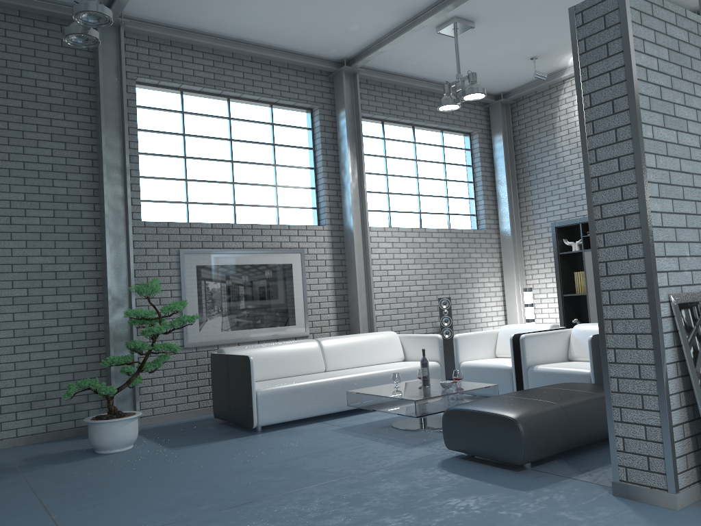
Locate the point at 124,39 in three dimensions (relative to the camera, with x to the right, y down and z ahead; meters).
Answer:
(-2.29, -2.27, 6.16)

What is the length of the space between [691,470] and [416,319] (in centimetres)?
521

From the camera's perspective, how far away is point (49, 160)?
222 inches

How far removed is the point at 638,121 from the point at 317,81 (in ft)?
16.9

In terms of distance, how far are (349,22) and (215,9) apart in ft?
4.54

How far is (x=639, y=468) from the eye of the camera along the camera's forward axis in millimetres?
2907

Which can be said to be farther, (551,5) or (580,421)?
(551,5)

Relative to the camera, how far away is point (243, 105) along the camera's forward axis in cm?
708

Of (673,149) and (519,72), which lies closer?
(673,149)

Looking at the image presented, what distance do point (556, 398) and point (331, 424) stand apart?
2.15 m

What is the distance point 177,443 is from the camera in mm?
4952

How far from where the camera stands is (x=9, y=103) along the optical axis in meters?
5.51

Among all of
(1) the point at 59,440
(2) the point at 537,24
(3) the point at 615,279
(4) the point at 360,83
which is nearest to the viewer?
(3) the point at 615,279

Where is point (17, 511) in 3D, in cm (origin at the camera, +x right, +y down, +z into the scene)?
(-187, 139, 341)

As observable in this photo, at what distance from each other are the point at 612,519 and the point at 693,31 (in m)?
2.58

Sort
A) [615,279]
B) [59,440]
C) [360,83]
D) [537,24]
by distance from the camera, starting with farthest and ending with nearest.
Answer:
[360,83] → [537,24] → [59,440] → [615,279]

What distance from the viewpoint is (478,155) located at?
9061mm

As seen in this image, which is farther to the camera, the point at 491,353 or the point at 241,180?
the point at 241,180

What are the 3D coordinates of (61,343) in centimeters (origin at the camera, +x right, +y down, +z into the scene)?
(-265, 74, 556)

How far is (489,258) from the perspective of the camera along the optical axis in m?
8.93

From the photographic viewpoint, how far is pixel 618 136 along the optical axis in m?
2.97

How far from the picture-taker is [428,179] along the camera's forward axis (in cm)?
864

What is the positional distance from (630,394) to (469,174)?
6539 millimetres
